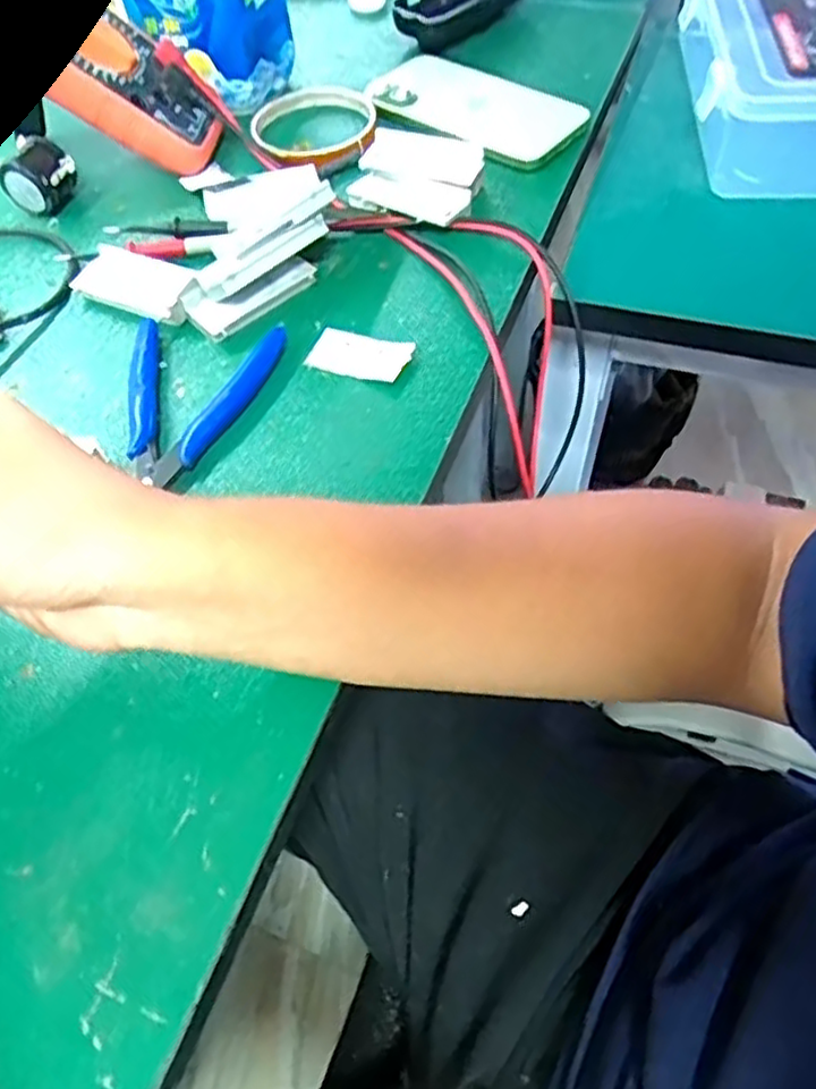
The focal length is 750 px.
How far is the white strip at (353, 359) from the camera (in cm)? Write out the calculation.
Opposite edges: (312, 347), (408, 364)
True size across the view ≈ 5.0 cm
Size in pixels = √((408 − 312)² + (364 − 347)²) = 97 px
Depth = focal length × true size / size in pixels = 750 × 5.0 / 97 = 38.7 cm
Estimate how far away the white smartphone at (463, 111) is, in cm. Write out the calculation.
Opposite edges: (379, 78), (569, 142)
True size across the view ≈ 13.3 cm
Size in pixels = √((569 − 379)² + (142 − 78)²) = 200 px
Depth = focal length × true size / size in pixels = 750 × 13.3 / 200 = 49.9 cm
